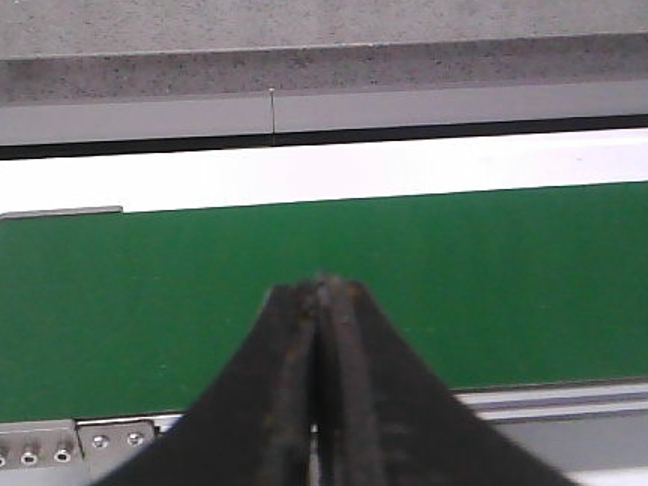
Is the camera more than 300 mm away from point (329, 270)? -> Yes.
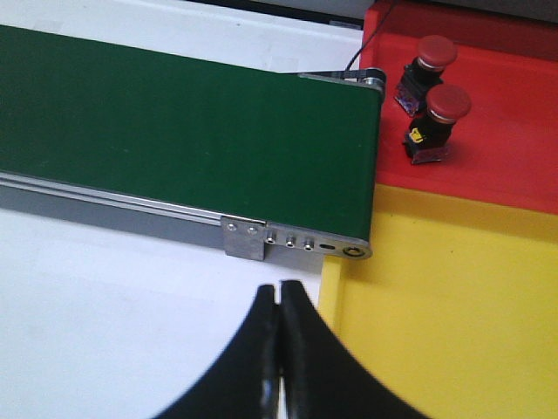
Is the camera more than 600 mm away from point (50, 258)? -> No.
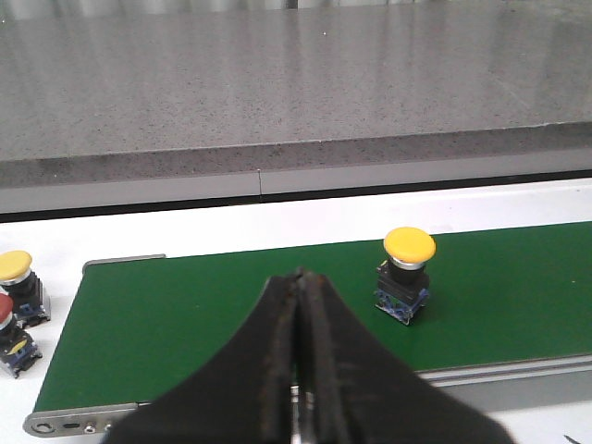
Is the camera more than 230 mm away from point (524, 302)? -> Yes.
